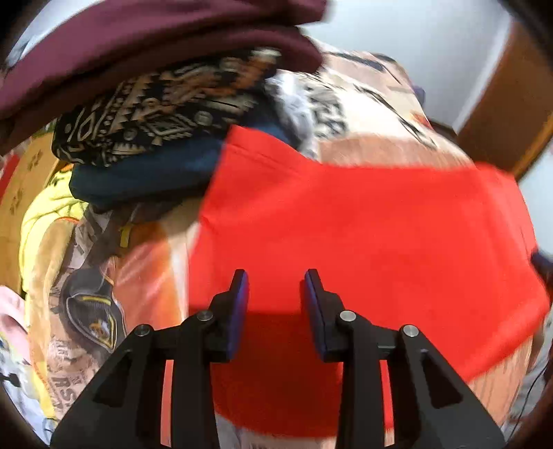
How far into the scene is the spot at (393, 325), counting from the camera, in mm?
116mm
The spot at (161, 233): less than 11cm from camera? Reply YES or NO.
NO
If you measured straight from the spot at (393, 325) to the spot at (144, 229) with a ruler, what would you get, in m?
0.269m
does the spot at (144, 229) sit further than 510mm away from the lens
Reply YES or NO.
NO
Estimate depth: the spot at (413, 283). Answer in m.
0.131m
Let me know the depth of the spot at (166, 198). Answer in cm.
23.8cm
